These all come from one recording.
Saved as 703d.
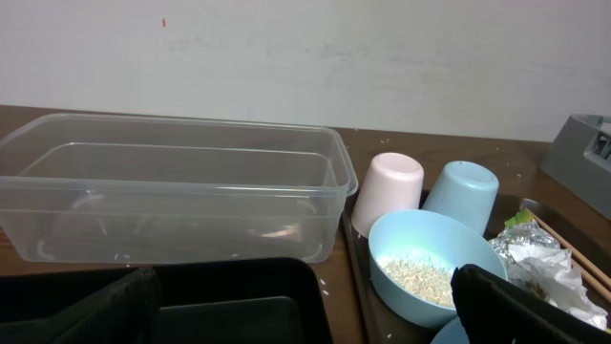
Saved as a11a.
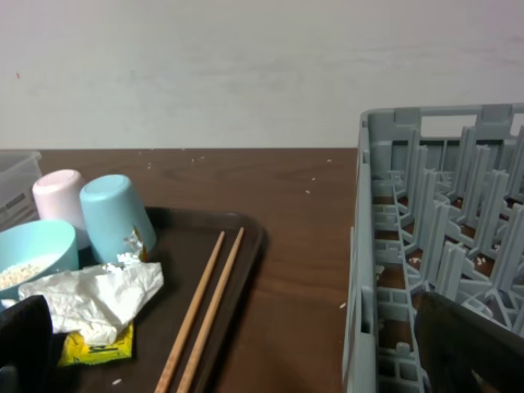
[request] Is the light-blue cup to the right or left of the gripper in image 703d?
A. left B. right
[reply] B
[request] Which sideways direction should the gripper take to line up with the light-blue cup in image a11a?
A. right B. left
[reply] B
